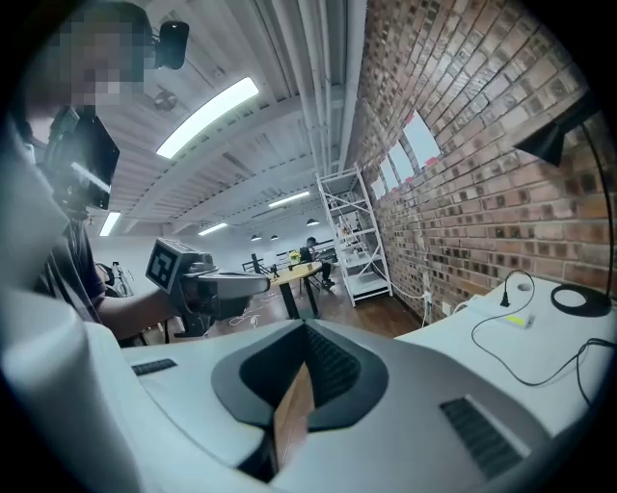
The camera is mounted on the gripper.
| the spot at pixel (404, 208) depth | 43.1 in |
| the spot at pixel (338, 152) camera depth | 108.7 in |
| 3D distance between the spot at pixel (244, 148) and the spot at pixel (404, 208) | 102.0 in |
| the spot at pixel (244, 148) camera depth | 84.4 in |
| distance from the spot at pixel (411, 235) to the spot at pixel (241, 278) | 52.7 in |
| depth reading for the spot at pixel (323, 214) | 164.6 in |
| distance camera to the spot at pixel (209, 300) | 7.3 in |
